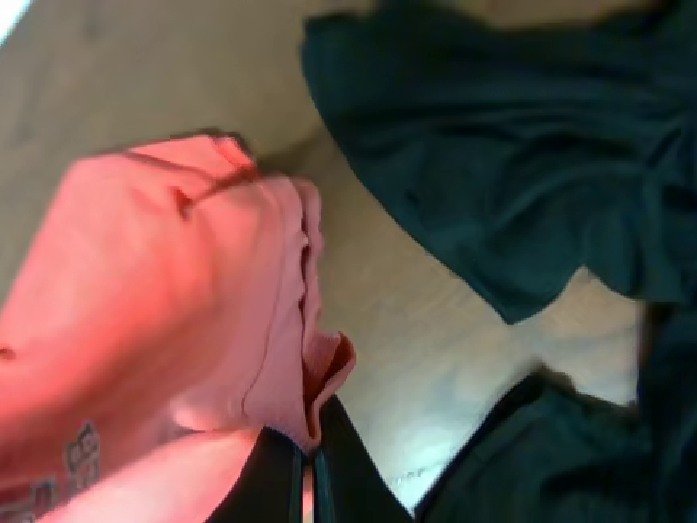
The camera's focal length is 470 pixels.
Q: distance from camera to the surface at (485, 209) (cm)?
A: Roughly 29.8 cm from the viewpoint.
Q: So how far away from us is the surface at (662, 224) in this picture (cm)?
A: 26.9 cm from the camera.
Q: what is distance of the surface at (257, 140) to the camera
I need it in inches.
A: The depth is 15.2 in.
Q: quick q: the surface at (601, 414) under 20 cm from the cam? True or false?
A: false
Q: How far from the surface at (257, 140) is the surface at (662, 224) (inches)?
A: Straight line: 11.1 in.
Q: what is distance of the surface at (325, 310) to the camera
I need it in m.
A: Around 0.368 m.
